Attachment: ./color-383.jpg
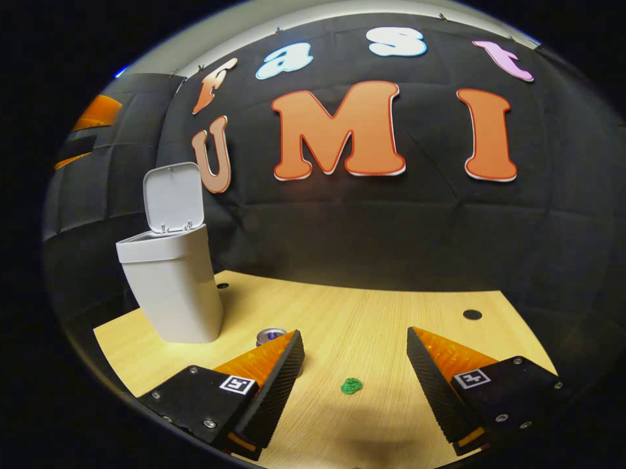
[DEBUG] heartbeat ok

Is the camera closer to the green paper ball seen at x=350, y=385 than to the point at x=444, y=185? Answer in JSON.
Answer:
{"result": true}
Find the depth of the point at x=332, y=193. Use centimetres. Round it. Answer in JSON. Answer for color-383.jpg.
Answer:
{"result_cm": 53}
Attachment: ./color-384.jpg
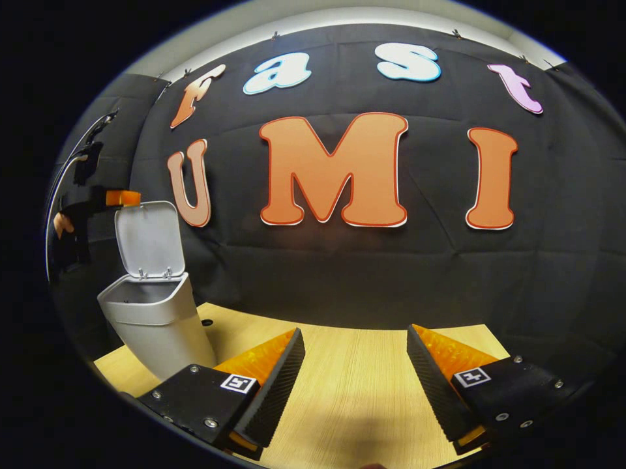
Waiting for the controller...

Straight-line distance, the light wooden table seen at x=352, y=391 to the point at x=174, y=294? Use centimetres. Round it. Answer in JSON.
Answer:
{"result_cm": 42}
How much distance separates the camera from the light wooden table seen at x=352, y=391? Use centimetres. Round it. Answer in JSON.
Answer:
{"result_cm": 32}
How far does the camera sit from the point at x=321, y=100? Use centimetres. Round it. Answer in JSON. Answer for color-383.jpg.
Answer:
{"result_cm": 45}
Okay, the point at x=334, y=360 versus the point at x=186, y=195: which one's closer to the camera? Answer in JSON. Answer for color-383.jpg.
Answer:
{"result": "point at x=334, y=360"}
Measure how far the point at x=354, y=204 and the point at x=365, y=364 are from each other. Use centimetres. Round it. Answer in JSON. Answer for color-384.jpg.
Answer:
{"result_cm": 44}
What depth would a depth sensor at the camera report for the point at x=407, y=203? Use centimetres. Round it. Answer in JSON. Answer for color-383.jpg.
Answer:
{"result_cm": 46}
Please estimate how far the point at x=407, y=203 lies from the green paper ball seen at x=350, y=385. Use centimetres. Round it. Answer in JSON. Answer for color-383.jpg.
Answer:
{"result_cm": 45}
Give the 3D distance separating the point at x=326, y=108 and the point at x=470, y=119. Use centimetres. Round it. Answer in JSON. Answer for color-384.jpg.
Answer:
{"result_cm": 35}
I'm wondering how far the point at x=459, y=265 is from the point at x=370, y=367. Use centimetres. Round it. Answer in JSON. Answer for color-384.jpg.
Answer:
{"result_cm": 37}
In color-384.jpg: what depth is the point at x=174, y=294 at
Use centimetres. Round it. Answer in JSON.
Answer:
{"result_cm": 30}
